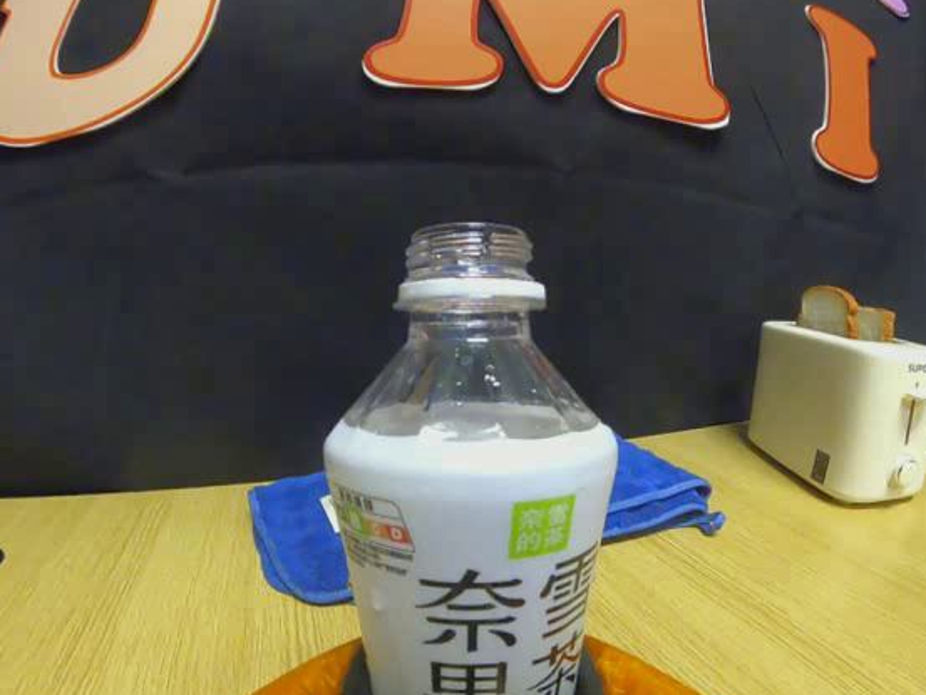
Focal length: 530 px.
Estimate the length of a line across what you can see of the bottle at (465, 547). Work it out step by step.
True size ≈ 4.8 cm
Opposite edges: (340, 529), (593, 567)
Size in the image = √((593 − 340)² + (567 − 529)²) = 256 px
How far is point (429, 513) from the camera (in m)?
0.085
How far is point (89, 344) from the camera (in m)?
0.385
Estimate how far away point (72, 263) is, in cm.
35.4
